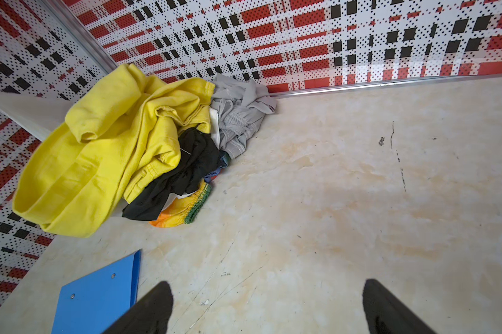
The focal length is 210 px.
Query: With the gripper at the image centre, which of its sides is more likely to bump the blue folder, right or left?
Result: Left.
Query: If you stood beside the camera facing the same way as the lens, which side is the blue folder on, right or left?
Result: Left.
